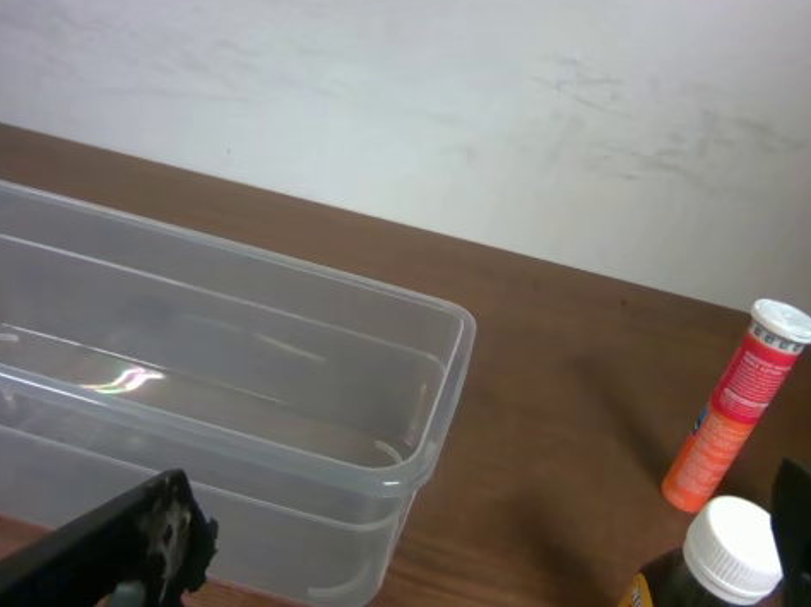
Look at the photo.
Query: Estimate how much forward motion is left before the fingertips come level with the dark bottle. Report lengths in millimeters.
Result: 54 millimetres
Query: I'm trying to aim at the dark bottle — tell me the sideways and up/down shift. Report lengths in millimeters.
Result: 82 millimetres right; 84 millimetres down
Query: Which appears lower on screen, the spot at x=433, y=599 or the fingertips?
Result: the spot at x=433, y=599
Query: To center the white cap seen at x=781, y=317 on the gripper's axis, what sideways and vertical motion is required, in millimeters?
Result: 161 millimetres right; 54 millimetres down
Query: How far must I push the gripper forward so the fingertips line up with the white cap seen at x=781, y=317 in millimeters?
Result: 180 millimetres
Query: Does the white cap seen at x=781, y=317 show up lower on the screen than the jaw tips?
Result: no
